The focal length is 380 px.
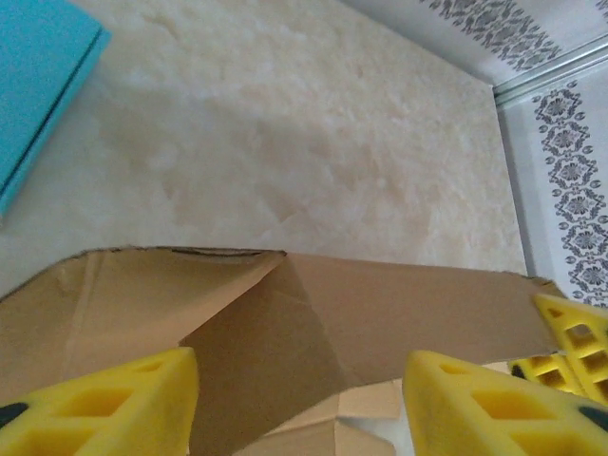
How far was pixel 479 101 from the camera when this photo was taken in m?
0.621

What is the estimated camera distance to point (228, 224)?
284mm

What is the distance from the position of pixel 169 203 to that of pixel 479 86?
1.937ft

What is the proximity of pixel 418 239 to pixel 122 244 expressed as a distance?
0.322m

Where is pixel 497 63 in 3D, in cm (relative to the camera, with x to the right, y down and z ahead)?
(34.1, -28.7, 63.2)

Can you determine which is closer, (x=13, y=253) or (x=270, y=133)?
(x=13, y=253)

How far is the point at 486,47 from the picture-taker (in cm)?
58.4

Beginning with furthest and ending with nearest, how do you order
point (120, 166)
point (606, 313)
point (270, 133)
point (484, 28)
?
point (484, 28)
point (270, 133)
point (120, 166)
point (606, 313)

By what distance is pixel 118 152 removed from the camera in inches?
9.53

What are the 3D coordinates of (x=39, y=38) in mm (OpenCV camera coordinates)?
(-138, -103, 198)

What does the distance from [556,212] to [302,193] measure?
1.802ft

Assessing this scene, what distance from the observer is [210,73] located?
29.7cm

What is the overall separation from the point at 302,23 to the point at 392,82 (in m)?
0.145

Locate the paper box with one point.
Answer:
(313, 332)

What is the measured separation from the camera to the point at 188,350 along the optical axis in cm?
8.9

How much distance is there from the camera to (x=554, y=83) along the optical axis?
655 mm

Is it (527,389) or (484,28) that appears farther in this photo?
(484,28)

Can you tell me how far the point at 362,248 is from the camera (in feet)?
1.222
